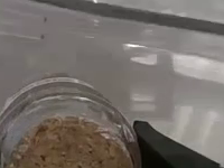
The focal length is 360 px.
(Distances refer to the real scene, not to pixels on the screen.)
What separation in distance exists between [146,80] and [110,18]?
0.032 m

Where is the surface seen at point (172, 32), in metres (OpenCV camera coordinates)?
(0.025, -0.023, 0.168)

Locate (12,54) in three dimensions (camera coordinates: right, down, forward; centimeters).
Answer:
(-4.4, -1.3, 15.7)

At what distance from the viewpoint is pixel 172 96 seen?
174mm

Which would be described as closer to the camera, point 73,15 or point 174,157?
point 174,157

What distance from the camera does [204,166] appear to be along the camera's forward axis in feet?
0.270

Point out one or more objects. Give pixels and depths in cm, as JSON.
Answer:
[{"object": "small cork-topped jar", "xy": [66, 161], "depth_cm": 9.3}]

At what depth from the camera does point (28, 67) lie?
15.9 cm

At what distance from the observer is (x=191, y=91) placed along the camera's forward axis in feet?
0.573

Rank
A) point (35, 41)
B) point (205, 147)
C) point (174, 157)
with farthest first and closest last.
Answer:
point (205, 147), point (35, 41), point (174, 157)

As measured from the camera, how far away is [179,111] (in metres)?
0.176

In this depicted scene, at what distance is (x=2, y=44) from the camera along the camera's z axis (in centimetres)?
15.5

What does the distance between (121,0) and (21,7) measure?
0.043m

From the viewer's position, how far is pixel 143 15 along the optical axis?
0.538ft

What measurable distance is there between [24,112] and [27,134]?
1.0 cm

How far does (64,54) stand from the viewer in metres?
0.161

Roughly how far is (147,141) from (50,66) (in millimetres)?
79
